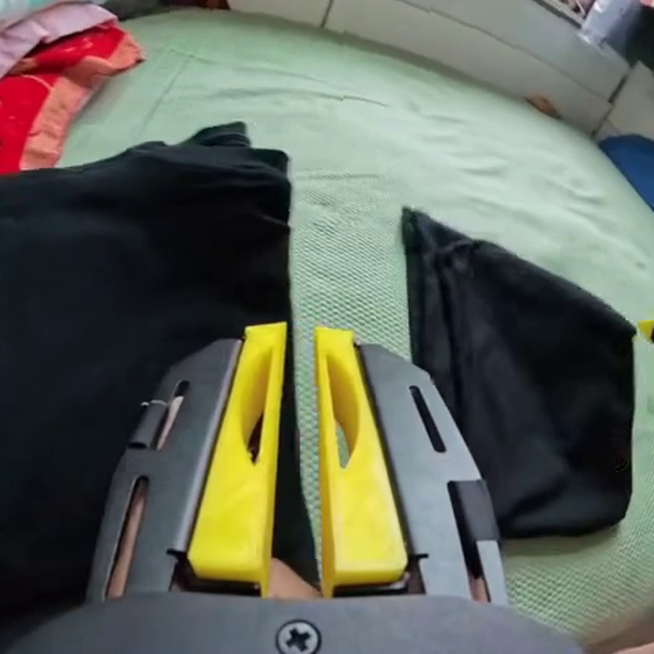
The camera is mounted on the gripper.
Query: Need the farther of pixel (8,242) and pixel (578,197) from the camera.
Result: The farther one is pixel (578,197).
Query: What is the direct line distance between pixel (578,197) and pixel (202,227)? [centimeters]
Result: I'd say 126 centimetres.
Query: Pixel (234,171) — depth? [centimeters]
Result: Looks like 30 centimetres.
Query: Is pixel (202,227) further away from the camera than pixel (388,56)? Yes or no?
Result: No
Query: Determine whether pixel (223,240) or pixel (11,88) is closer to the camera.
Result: Pixel (223,240).
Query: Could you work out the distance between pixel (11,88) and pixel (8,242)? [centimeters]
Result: About 54 centimetres, straight-line.
